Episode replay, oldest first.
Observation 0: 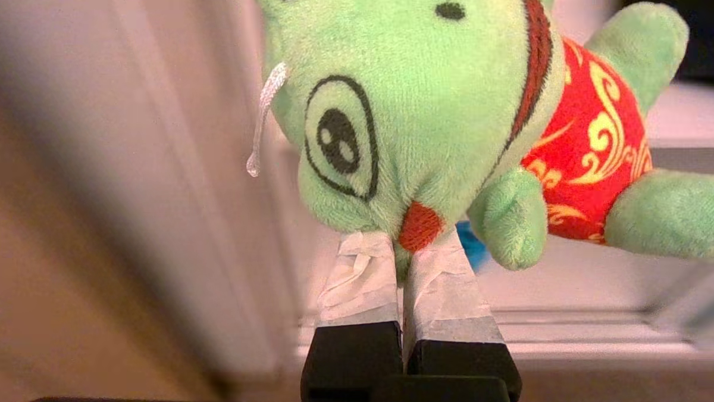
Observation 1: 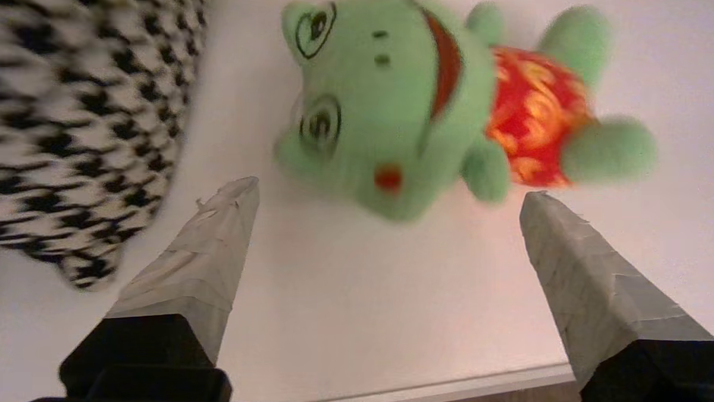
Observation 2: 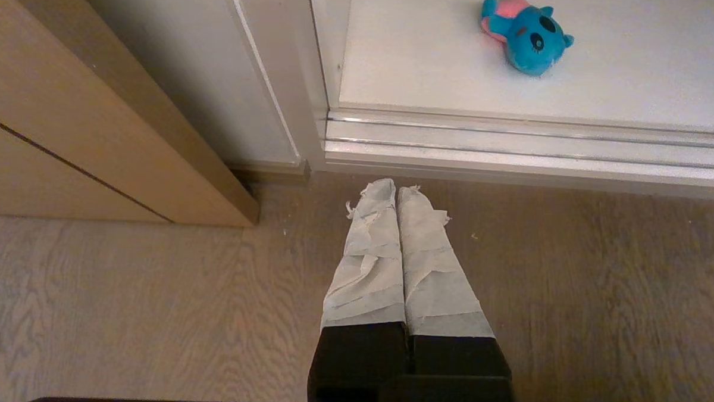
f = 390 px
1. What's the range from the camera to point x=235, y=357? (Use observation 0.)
0.681 meters
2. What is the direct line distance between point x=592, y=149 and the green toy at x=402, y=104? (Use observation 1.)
0.093 meters
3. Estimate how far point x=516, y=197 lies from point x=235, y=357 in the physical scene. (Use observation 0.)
0.685 meters
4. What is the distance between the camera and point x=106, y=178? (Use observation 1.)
0.170 meters
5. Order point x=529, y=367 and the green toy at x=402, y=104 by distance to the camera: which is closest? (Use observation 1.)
the green toy at x=402, y=104
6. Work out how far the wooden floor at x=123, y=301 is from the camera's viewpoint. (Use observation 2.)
0.680 meters
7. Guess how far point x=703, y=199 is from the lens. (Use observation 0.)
0.115 meters
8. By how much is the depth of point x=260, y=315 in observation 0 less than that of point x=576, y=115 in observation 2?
0.101 meters
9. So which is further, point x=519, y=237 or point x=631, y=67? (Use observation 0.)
point x=631, y=67
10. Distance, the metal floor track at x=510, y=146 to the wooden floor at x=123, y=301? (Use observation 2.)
0.740 meters
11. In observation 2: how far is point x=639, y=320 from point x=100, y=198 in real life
0.897 meters
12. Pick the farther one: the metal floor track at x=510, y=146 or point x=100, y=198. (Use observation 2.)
the metal floor track at x=510, y=146
